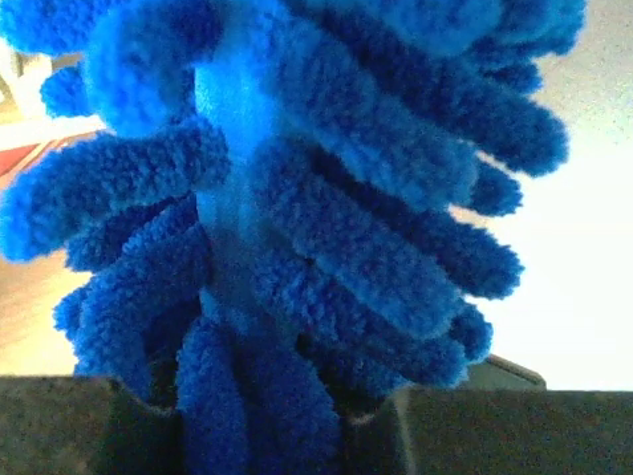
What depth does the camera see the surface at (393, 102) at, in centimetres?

About 7.3 centimetres

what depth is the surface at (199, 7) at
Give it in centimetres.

About 6.5 centimetres

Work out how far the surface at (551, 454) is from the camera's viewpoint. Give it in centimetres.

About 3.3 centimetres

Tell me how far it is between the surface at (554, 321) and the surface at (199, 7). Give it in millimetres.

About 166 millimetres

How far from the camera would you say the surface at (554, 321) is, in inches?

About 7.4 inches

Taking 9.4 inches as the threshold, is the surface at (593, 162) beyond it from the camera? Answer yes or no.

No

